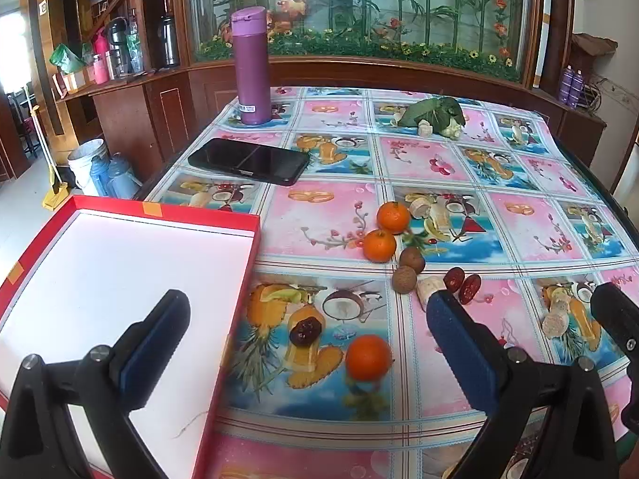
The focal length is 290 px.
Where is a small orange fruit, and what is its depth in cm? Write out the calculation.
Location: (380, 246)
Edge pixels: (362, 245), (396, 245)
Size in the image = 396 - 362 = 34 px
Physical size ≈ 3.1 cm
Distance from the camera = focal length * physical size / size in the image = 290 * 3.1 / 34 = 26.4 cm
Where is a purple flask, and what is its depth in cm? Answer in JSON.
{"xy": [247, 22], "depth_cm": 40.4}
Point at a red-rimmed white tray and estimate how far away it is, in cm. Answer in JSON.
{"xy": [104, 259], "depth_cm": 24.4}
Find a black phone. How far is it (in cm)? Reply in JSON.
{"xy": [265, 163], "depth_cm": 38.5}
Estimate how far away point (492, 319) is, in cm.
20.3
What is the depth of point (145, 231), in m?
0.28
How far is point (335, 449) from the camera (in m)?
0.14
